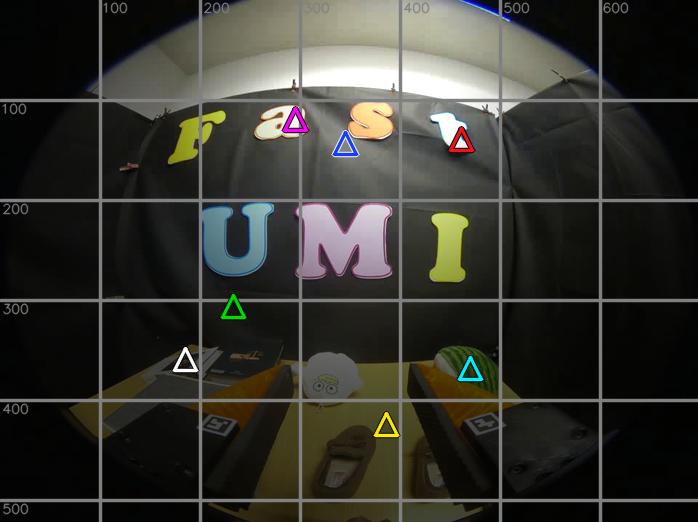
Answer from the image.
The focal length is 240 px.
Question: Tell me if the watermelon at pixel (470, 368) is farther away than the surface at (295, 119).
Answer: nope

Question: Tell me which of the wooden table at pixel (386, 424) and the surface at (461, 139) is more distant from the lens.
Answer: surface at (461, 139)

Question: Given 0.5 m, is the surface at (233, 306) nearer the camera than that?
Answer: nope

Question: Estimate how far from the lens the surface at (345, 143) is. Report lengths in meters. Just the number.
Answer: 0.889

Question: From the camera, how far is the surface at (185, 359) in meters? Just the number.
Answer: 0.561

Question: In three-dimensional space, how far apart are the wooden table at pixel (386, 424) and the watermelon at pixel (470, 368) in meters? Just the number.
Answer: 0.256

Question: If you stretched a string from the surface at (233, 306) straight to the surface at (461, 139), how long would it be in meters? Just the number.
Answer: 1.353

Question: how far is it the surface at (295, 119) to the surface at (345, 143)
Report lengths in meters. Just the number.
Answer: 0.282

